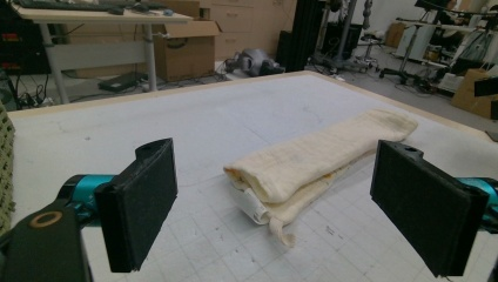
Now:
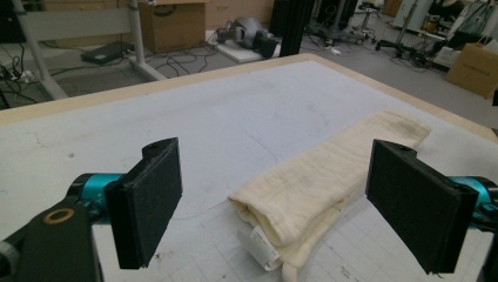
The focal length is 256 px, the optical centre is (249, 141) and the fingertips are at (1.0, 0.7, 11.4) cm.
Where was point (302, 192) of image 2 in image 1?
[292, 166]
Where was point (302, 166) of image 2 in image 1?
[293, 147]
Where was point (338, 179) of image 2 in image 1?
[326, 157]
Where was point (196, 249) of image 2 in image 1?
[193, 208]
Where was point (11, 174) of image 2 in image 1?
[36, 150]
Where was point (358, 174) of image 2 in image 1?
[345, 153]
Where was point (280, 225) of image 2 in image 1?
[268, 185]
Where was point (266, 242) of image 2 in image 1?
[255, 200]
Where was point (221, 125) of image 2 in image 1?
[221, 120]
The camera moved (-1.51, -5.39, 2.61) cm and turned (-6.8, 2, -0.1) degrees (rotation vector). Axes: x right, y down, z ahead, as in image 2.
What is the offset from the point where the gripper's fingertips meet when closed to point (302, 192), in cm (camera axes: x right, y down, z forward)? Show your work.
Match in image 1: (292, 166)
Lens distortion: small
Corrected for the turn = (292, 166) rotated by (6.8, -2, 0.1) degrees = (283, 136)
Parallax in y = 136 - 192 = -56 px
Pixels from centre = 136 - 141 = -5 px
Depth = (focal length * move down - pixels from centre * move ahead) / parallax = (256 * (-5.39) - (-5) * 2.61) / (-56) = (-1379.84 - (-13.05)) / (-56) = -1366.79 / (-56) = 24.4 cm
Right of the camera = (x - centre x) * depth / focal length = (302 - 249) * 24.4 / 256 = 5.1 cm
Down from the camera = (y - centre y) * depth / focal length = (192 - 141) * 24.4 / 256 = 4.9 cm
From the fingertips = (right, down, depth) - fingertips = (5.1, 4.9, 24.4) - (1.0, 0.7, 11.4) = (4.1, 4.2, 13.0) cm
Between the fingers? no
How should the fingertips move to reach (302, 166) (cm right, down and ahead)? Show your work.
Match in image 1: (293, 147)
Lens distortion: small
Corrected for the turn = (293, 147) rotated by (6.8, -2, 0.1) degrees = (284, 117)
Parallax in y = 117 - 166 = -49 px
Pixels from centre = 117 - 141 = -24 px
Depth = (focal length * move down - pixels from centre * move ahead) / parallax = (256 * (-5.39) - (-24) * 2.61) / (-49) = (-1379.84 - (-62.64)) / (-49) = -1317.2 / (-49) = 26.9 cm
Right of the camera = (x - centre x) * depth / focal length = (302 - 249) * 26.9 / 256 = 5.6 cm
Down from the camera = (y - centre y) * depth / focal length = (166 - 141) * 26.9 / 256 = 2.6 cm
From the fingertips = (right, down, depth) - fingertips = (5.6, 2.6, 26.9) - (1.0, 0.7, 11.4) = (4.6, 1.9, 15.5) cm
Between the fingers? no
